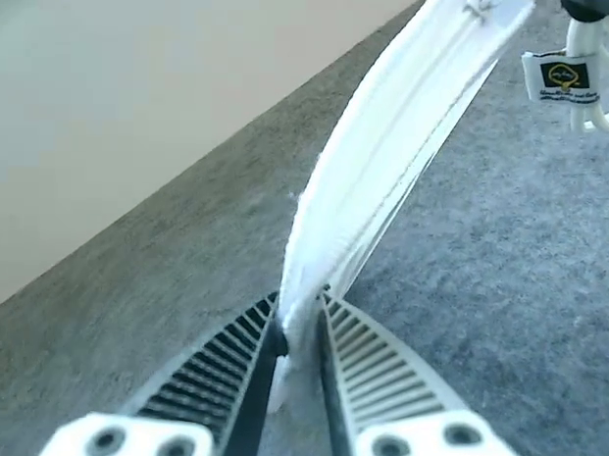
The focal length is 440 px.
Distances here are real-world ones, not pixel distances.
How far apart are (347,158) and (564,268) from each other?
7.97 inches

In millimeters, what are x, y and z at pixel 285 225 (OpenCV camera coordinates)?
(-16, -2, 371)

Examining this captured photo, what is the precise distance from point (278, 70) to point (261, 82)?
2.3cm

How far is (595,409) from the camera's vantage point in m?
0.209

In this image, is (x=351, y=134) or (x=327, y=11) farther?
(x=327, y=11)

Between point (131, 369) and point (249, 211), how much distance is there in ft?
0.523

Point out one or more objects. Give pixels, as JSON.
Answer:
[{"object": "white pouch", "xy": [404, 123]}]

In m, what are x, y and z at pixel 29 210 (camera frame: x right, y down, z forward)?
(-0.276, -0.018, 0.450)

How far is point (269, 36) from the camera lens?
45.5 centimetres

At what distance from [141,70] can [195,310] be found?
0.233 meters

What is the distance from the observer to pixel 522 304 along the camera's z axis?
10.01 inches

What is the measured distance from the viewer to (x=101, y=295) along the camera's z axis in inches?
15.97

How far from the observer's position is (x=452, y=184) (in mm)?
329

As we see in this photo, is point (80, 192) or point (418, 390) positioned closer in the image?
point (418, 390)

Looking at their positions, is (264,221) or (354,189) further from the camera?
(264,221)

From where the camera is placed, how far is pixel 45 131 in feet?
1.360

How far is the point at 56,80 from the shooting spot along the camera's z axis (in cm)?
39.4

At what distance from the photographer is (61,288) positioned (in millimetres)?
436
